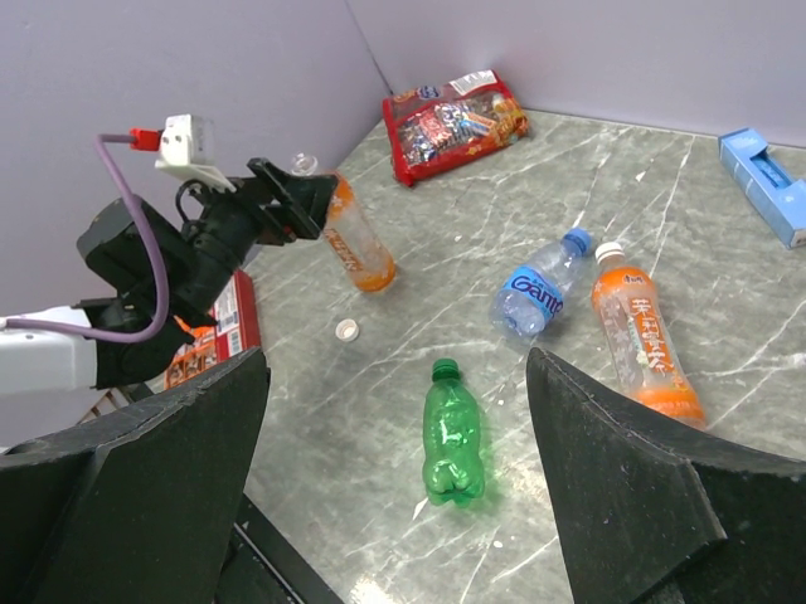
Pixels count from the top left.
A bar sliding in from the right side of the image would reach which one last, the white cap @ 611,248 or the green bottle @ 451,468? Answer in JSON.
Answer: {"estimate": "the green bottle"}
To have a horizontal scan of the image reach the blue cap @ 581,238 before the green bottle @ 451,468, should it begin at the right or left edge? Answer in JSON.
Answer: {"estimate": "right"}
